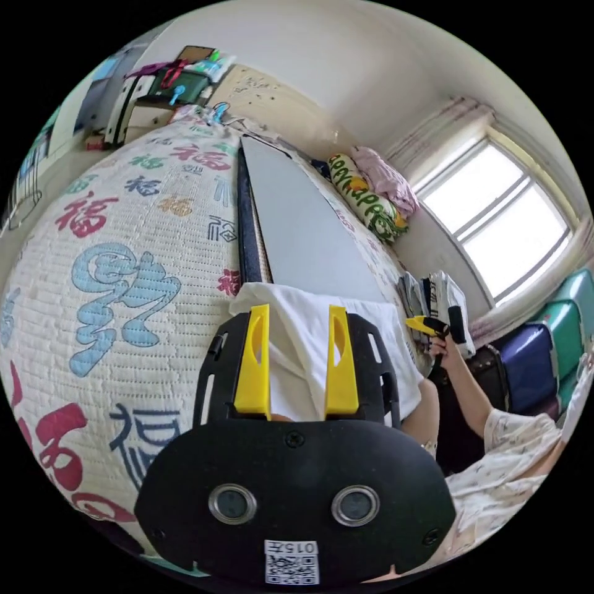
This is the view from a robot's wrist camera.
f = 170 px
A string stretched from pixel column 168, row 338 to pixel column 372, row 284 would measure 76.8 cm.
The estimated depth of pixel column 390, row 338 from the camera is 56.7 cm.
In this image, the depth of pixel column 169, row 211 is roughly 30.6 cm.
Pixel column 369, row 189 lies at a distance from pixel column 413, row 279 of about 123.8 cm.
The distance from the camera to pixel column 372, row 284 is 75.0 cm.
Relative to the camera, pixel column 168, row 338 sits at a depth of 21.4 cm.
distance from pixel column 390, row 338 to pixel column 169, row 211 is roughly 76.8 cm
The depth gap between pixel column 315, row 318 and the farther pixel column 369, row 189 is 127.8 cm.
